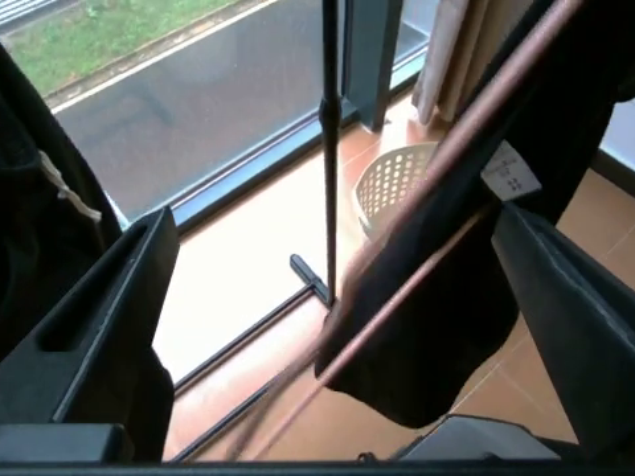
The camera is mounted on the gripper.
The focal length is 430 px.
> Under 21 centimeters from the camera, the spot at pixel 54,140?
no
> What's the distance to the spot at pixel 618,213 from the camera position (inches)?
57.3 inches
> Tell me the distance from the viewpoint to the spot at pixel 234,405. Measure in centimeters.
120.3 centimeters
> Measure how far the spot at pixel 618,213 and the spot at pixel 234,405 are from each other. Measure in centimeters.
137.9 centimeters
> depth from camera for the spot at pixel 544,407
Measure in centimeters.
116.0 centimeters
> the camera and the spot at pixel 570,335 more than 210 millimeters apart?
no
